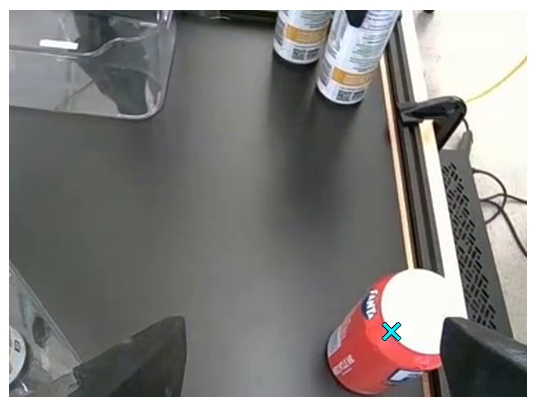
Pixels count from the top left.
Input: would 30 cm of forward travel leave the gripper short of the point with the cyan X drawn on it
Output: no
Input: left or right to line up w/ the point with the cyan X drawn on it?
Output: right
